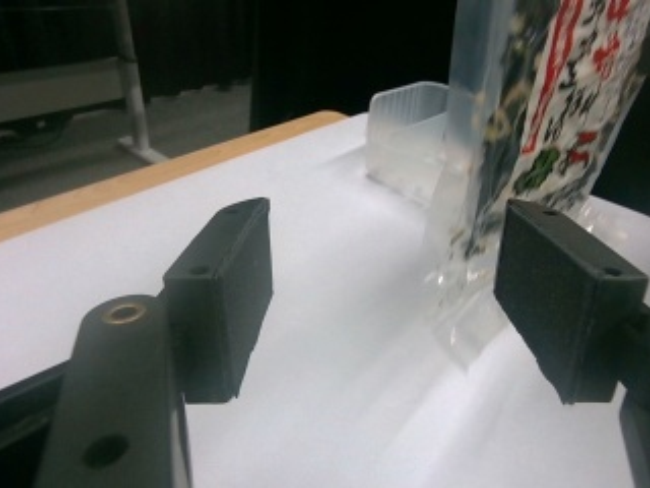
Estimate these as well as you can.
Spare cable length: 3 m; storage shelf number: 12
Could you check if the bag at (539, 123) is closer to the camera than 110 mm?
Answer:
no
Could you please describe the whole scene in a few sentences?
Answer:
Two dark gripper fingers reach over a white surface with a wooden edge. Near the right finger stands a clear plastic package with red and black printing, and behind it is a small translucent open container. The background is mostly dark, with a pale post and a grey floor on the left.
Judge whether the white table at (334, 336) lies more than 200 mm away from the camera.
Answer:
yes
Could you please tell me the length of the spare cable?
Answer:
3 m
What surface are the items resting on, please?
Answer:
A white tabletop with a wooden edge
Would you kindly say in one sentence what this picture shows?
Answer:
The picture shows a gripper's two dark fingers above a white table, with a clear printed package and a translucent plastic container nearby.
